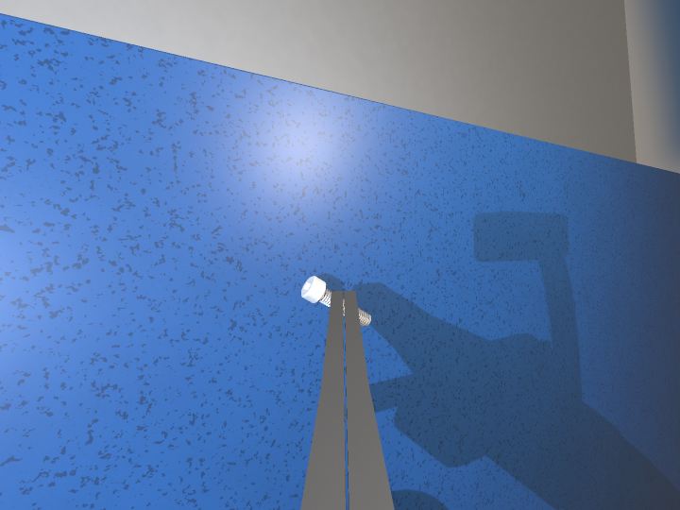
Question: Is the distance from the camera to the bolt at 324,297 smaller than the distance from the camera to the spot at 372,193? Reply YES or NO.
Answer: YES

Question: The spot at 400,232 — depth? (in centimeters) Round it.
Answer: 16 cm

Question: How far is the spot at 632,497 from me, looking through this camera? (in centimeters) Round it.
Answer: 34 cm

